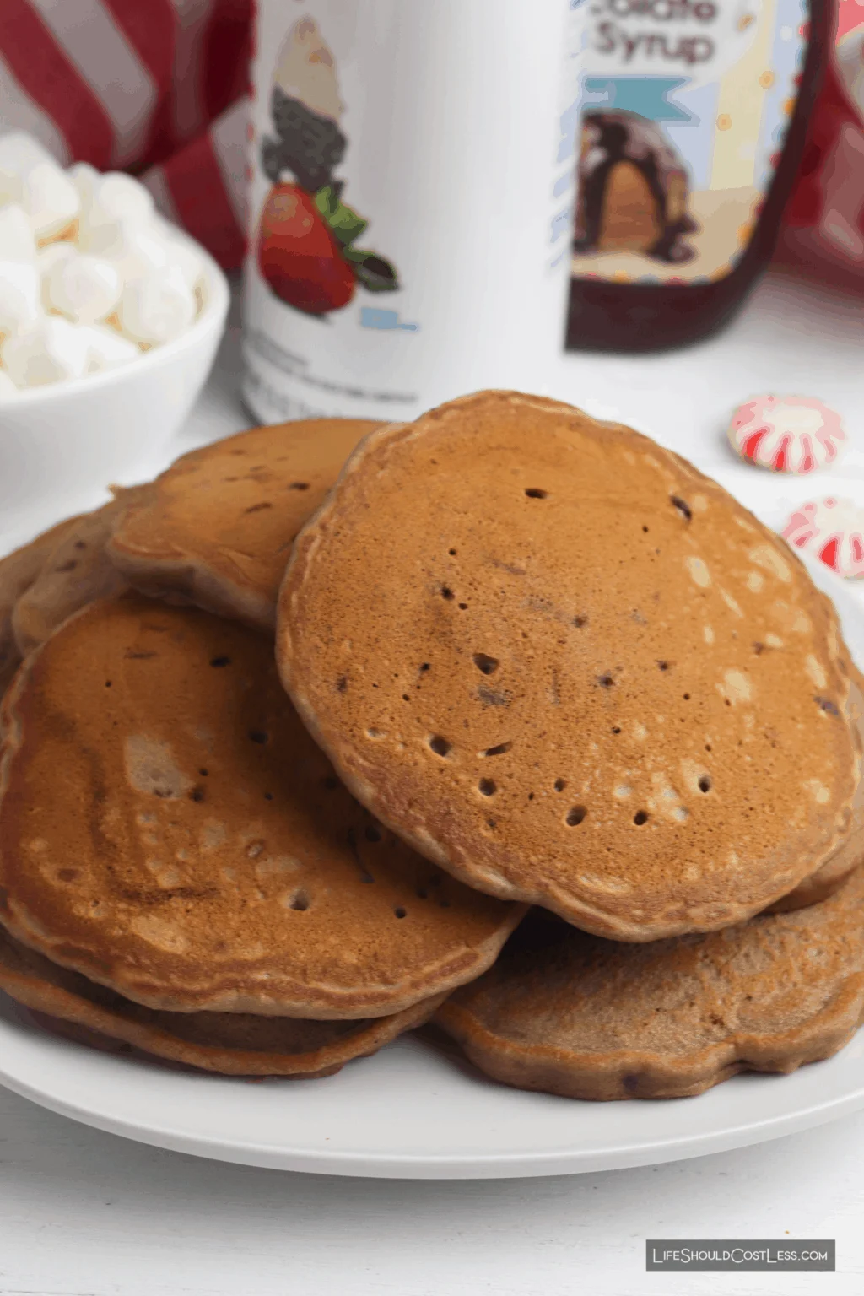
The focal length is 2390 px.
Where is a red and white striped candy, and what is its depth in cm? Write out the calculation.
Pixel: (786, 433)
Opposite edges: (730, 428), (845, 438)
Size in the image = √((845 − 730)² + (438 − 428)²) = 115 px
Actual size ≈ 2.8 cm
Depth = focal length × actual size ÷ size in the image = 2390 × 2.8 ÷ 115 = 58.2 cm
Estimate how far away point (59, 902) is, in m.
0.37
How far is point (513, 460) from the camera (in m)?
0.41
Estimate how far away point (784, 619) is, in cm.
40.7
